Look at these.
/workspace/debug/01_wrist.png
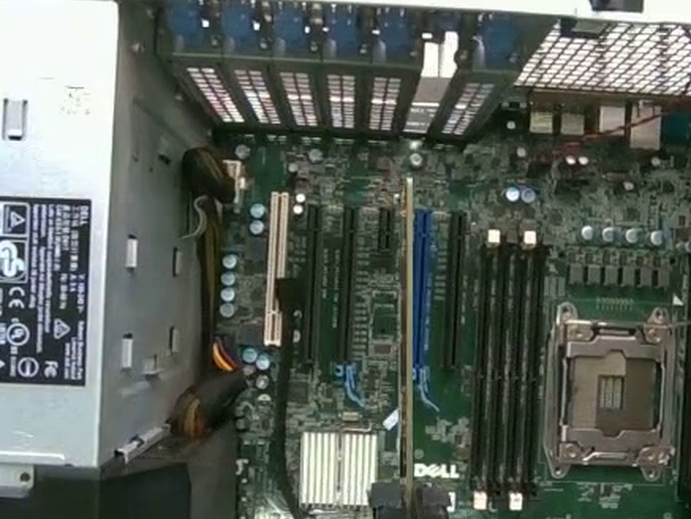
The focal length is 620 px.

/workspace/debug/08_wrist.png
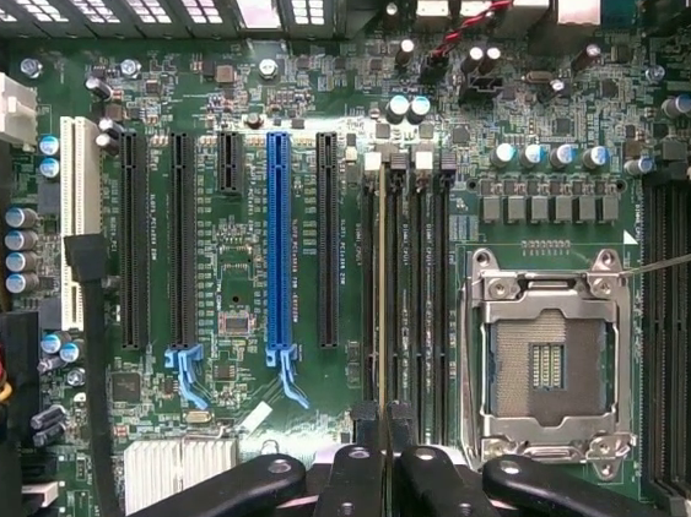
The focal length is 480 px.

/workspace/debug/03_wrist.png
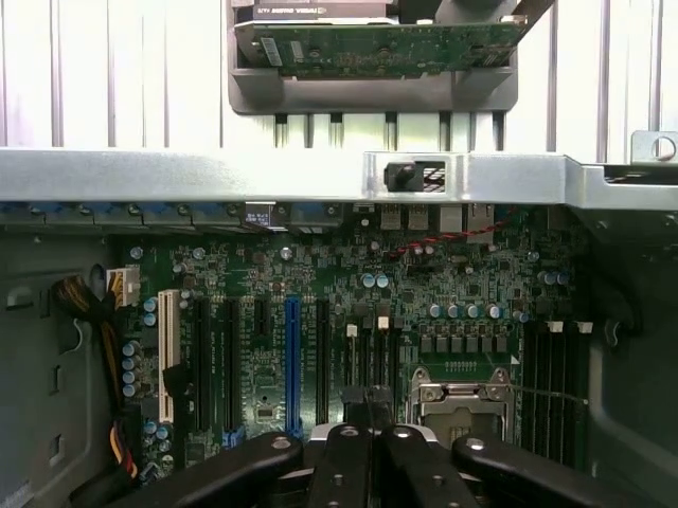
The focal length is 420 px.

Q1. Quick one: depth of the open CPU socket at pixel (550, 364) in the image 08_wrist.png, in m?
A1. 0.209 m.

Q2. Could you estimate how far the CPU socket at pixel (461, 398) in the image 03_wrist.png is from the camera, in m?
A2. 0.285 m.

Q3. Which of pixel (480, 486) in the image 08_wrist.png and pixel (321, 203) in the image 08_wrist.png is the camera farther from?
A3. Pixel (321, 203) in the image 08_wrist.png.

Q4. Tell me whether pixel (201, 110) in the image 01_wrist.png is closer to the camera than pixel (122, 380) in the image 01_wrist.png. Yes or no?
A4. No.

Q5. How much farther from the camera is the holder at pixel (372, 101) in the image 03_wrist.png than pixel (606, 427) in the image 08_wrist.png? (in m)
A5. 0.088 m.

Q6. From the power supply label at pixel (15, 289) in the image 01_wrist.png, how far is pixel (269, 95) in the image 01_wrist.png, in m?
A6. 0.149 m.

